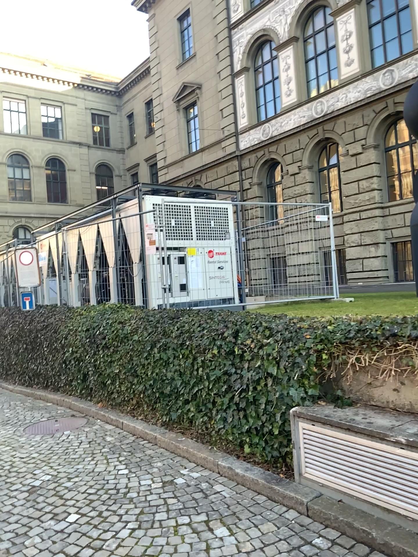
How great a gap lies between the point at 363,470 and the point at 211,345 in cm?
186

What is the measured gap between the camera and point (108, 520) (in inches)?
123

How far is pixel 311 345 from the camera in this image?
348 cm

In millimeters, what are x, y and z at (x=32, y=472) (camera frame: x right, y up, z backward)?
(-1515, -1726, -3990)

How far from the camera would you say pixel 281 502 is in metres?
3.13

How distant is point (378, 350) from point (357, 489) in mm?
899

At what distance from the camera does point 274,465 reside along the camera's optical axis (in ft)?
11.7

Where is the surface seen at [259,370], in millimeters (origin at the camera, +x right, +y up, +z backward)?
(422, -807, -3824)

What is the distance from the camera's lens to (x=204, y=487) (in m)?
3.47

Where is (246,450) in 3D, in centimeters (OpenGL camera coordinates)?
(31, -146, -379)

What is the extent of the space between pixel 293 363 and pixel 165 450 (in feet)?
5.09

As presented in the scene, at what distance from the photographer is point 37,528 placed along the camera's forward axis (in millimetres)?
3107

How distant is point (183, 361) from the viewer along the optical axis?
4699 millimetres

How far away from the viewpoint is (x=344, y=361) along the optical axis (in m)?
3.37

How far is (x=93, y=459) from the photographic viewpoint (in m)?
4.18
